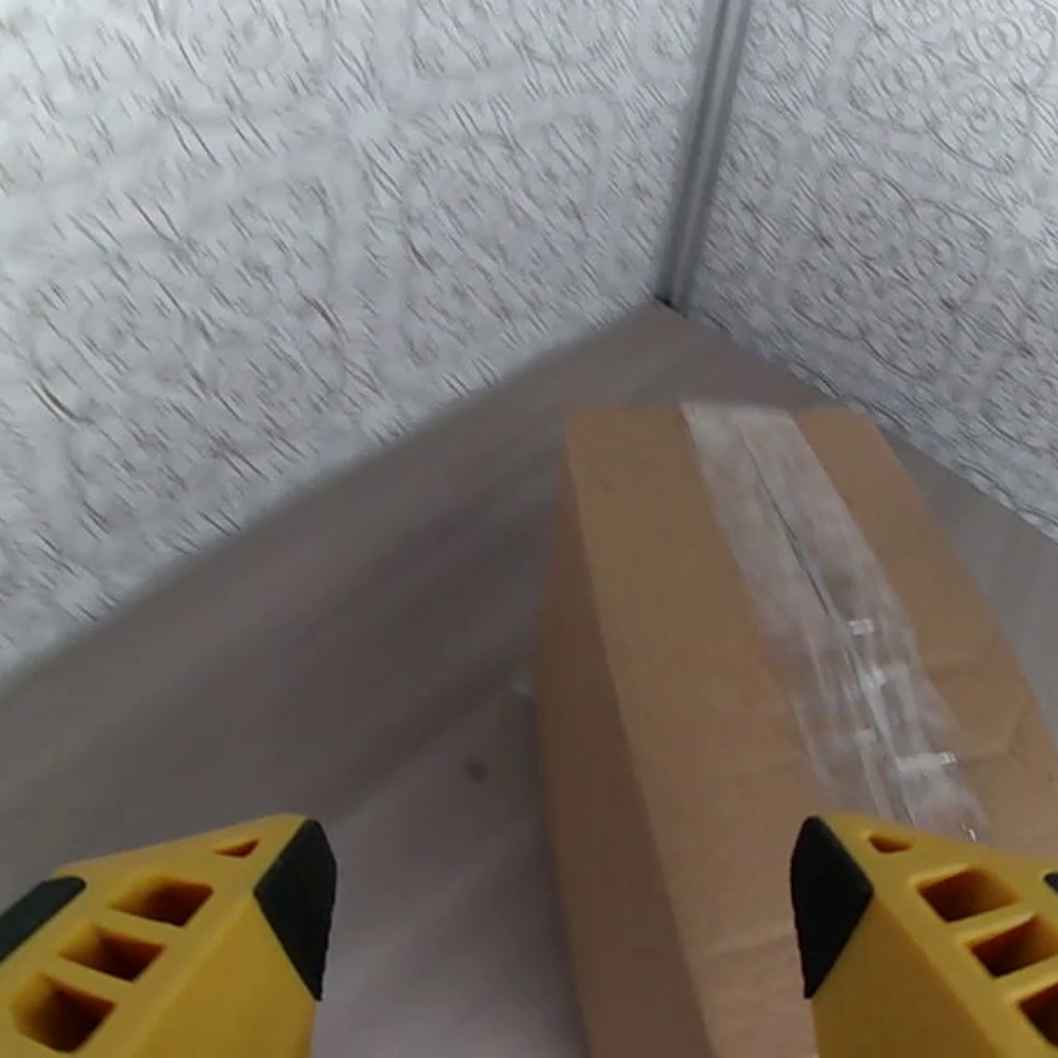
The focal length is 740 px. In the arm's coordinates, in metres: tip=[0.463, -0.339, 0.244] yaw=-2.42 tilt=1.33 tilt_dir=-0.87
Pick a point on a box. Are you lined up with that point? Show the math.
Box: pixel (684, 770)
Spot straight below the gripper: (495, 1037)
Error right in the picture ≈ 0.039 m
Error up in the picture ≈ 0.052 m
Picture right, in the arm's axes = (cos(yaw), sin(yaw)) = (cos(-2.42), sin(-2.42)) = (-0.751, -0.661)
Picture up, in the arm's axes = (-sin(yaw), cos(yaw)) = (0.661, -0.751)
Move = error right * picture right + error up * picture up = 0.039 * (-0.751, -0.661) + 0.052 * (0.661, -0.751) = (0.005, -0.065) m
Target = tip + move = (0.463, -0.339) + (0.005, -0.065) = (0.468, -0.404) m
Distance to move = sqrt(0.005^2 + (-0.065)^2) = 0.065 m
Lined up (within 0.02 m)? 0.065 >= 0.02, so no
